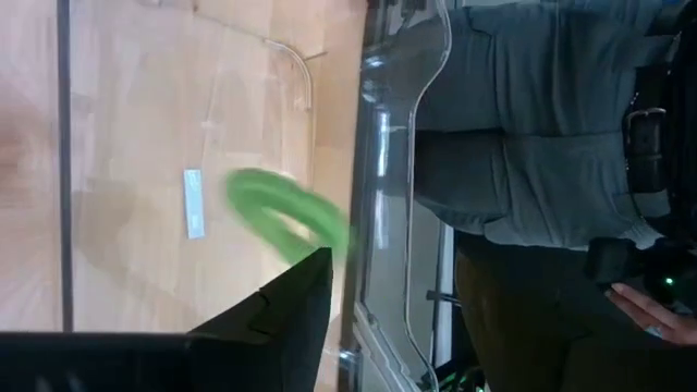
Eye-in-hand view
Question: Distance from the jaw tips to the light green spring keychain at <285, 218> along the approach axis in cm? Roughly is fine. Digits only.
Answer: 14

Question: If the jaws kept going straight ahead, would they pass within 4 centimetres of the light green spring keychain at <285, 218>?
Answer: No.

